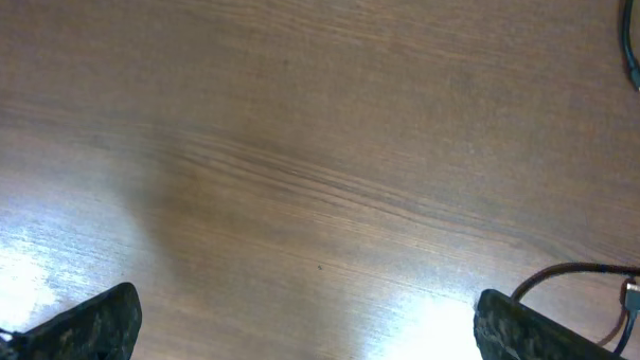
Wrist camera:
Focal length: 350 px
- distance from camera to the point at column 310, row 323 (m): 0.399
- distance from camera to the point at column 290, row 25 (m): 0.370
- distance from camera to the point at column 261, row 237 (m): 0.393
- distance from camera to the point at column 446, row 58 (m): 0.364
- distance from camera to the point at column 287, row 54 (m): 0.373
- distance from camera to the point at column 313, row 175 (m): 0.383
